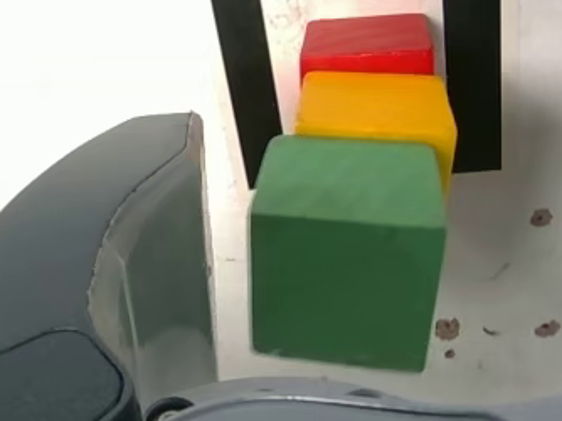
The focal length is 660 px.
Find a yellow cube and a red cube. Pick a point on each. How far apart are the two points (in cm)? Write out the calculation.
Yellow cube: pixel (376, 106), depth ≈ 17.5 cm
Red cube: pixel (365, 42), depth ≈ 20.5 cm
Offset across the image ≈ 2.4 cm
Depth offset = 20.5 - 17.5 = 3.0 cm
Distance = sqrt(offset across the image^2 + depth offset^2) = sqrt(2.4^2 + 3.0^2) = 3.8 cm
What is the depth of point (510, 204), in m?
0.25
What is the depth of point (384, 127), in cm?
16.4
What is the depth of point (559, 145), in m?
0.24
